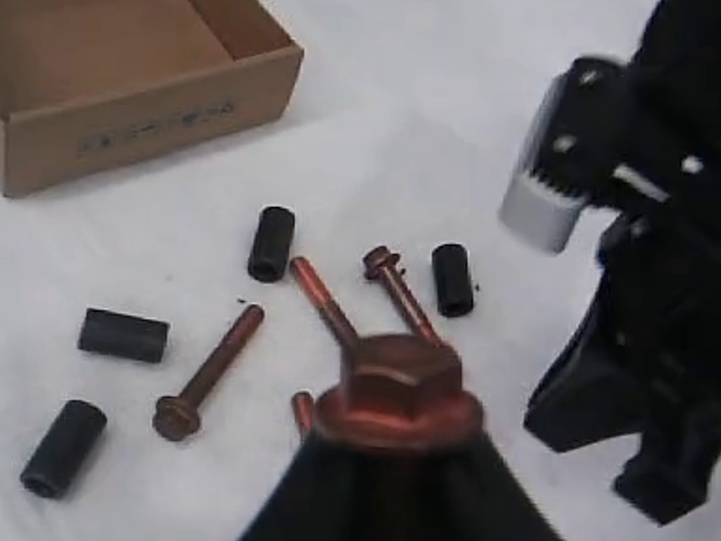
<question>is the loose sleeves near column 124, row 337 more distant from the lens than the held bolt near column 393, row 393
(a) No
(b) Yes</question>
<answer>b</answer>
<question>Estimate depth: pixel column 485, row 369.
(a) 441 millimeters
(b) 206 millimeters
(c) 96 millimeters</question>
<answer>a</answer>
<question>Which is farther away in this picture, the cardboard box near column 96, row 128 or pixel column 601, row 87?
(a) pixel column 601, row 87
(b) the cardboard box near column 96, row 128</question>
<answer>b</answer>
<question>I'd like the distance from the camera to the loose bolts near column 211, row 372.
(a) 244 millimeters
(b) 386 millimeters</question>
<answer>b</answer>
<question>What is the depth value of pixel column 380, row 295?
(a) 318 millimeters
(b) 451 millimeters</question>
<answer>b</answer>
<question>Pixel column 648, row 143 or pixel column 485, row 198, farther from camera?
(a) pixel column 485, row 198
(b) pixel column 648, row 143</question>
<answer>a</answer>
<question>Between the cardboard box near column 96, row 128 and pixel column 648, row 143, what's the distance?
(a) 137 millimeters
(b) 455 millimeters
(c) 249 millimeters</question>
<answer>c</answer>
<question>What's the z-distance of pixel column 425, row 61 from the camera?
(a) 5711 millimeters
(b) 1222 millimeters
(c) 566 millimeters
(d) 2642 millimeters</question>
<answer>c</answer>
